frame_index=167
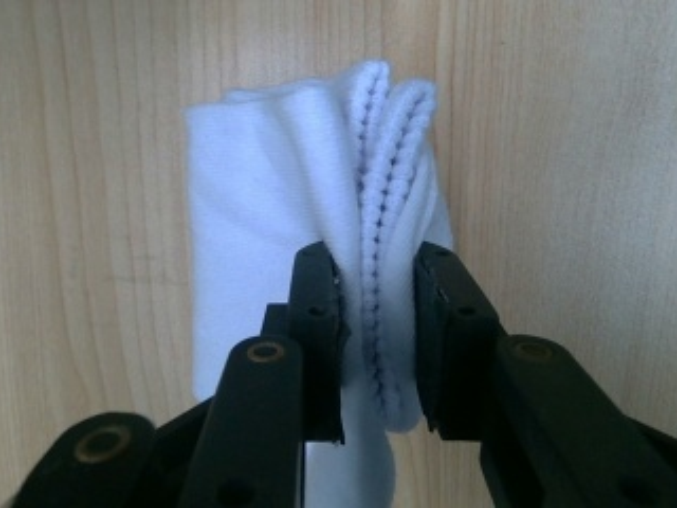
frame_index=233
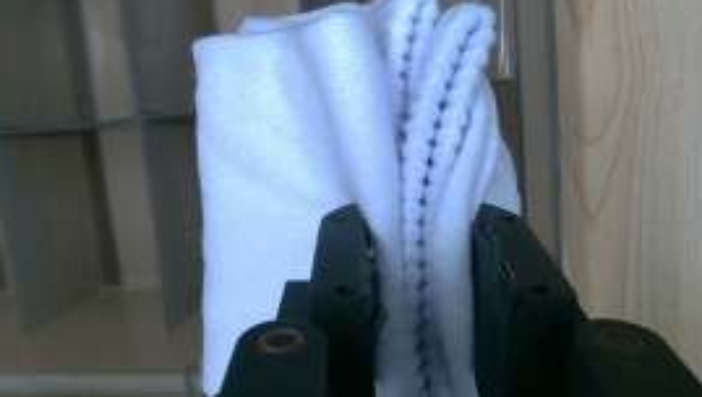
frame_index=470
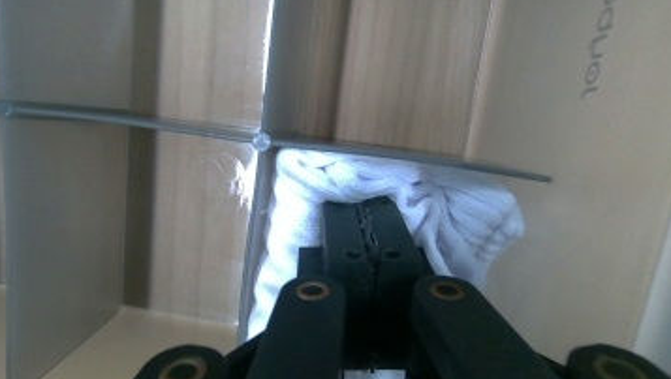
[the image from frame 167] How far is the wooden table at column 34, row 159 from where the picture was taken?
About 16.6 cm.
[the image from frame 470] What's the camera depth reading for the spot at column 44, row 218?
About 10.0 cm.
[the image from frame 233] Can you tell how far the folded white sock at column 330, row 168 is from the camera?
About 11.3 cm.
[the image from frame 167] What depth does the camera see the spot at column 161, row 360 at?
About 17.5 cm.
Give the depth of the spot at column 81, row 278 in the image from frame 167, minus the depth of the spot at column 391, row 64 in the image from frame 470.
4.6 cm.
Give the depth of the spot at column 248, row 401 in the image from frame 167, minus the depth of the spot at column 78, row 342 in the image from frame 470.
-6.0 cm.
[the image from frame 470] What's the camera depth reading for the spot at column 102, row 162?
About 12.2 cm.
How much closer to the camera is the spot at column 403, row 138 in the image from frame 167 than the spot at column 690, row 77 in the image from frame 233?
9.5 cm.
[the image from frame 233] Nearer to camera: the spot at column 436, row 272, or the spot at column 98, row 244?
The spot at column 436, row 272.
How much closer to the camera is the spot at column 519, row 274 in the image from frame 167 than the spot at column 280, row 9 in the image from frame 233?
6.3 cm.
